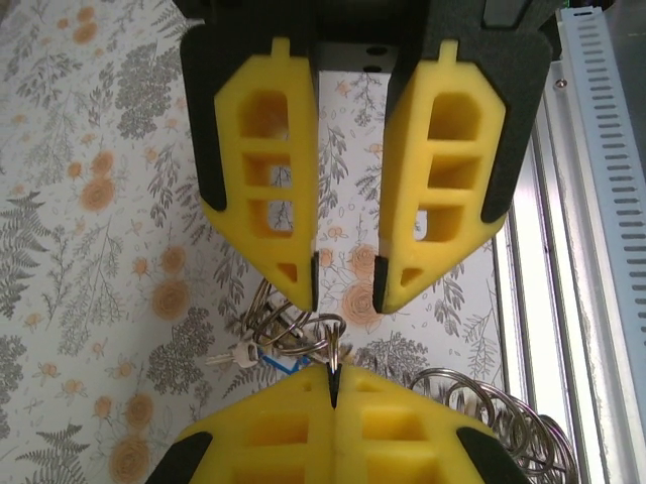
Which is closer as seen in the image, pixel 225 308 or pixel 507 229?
pixel 507 229

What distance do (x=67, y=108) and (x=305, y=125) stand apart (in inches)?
22.81

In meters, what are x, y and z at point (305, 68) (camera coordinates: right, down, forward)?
(-0.004, -0.035, 0.079)

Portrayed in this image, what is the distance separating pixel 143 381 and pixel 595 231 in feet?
1.410

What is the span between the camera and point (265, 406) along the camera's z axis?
0.072 metres

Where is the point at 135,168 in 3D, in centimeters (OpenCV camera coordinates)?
(-22.5, -8.7, 46.2)

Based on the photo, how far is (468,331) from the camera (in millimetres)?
328

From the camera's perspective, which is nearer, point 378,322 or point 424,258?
point 424,258

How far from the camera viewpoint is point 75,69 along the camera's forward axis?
1.793 feet

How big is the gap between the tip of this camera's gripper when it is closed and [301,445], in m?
0.033

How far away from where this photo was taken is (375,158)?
40.1cm

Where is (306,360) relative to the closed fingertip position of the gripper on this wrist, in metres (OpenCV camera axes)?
(-0.019, 0.070, 0.252)

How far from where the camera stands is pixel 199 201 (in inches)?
16.85

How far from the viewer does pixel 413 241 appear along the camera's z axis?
3.62 inches

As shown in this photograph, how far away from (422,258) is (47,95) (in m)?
0.640

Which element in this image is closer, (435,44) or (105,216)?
(435,44)

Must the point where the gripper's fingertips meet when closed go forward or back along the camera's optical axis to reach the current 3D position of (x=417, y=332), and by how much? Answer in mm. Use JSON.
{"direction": "forward", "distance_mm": 242}

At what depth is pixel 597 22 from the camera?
15.82 inches

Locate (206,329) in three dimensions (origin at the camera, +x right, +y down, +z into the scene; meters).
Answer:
(-0.115, 0.083, 0.376)

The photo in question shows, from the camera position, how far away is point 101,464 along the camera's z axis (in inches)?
13.89

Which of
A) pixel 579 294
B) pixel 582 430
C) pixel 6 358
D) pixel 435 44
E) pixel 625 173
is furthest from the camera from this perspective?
pixel 6 358

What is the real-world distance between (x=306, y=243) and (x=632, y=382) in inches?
12.82

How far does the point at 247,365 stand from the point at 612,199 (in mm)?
355

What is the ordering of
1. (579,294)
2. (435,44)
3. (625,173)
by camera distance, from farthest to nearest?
(625,173), (579,294), (435,44)

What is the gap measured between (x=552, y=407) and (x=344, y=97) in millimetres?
353

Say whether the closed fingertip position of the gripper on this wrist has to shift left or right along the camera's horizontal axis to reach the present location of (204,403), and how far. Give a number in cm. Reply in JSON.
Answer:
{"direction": "left", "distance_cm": 11.2}

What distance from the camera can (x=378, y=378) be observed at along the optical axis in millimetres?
83
